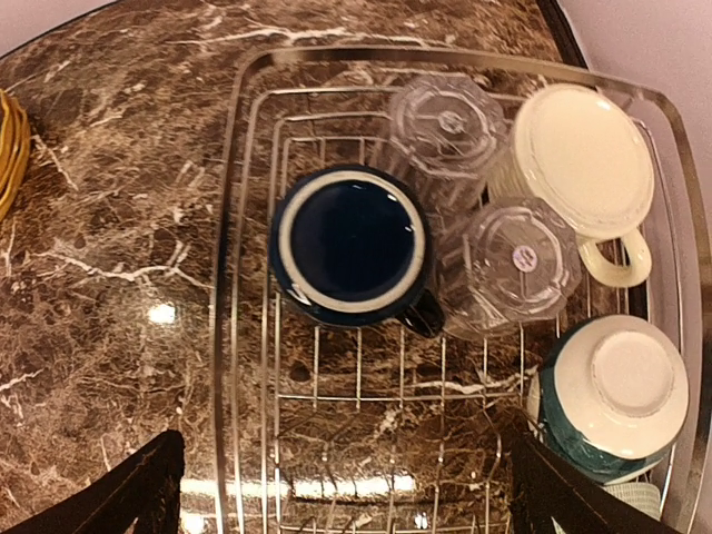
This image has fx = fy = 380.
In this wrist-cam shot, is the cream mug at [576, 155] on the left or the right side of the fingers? I'd say right.
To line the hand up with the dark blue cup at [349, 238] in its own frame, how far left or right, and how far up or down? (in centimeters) Go 0.1 centimeters to the right and 2.1 centimeters up.
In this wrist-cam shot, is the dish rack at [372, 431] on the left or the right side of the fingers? I'd say right.
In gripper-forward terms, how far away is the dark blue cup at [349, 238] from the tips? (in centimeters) 10.8 centimeters more.
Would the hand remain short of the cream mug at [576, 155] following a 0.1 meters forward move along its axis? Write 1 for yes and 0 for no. 1
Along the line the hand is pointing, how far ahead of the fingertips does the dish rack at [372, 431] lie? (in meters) 0.131 meters.
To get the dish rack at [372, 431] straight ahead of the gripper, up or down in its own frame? In the gripper's frame, pointing straight at the dish rack at [372, 431] requires the gripper to move down.
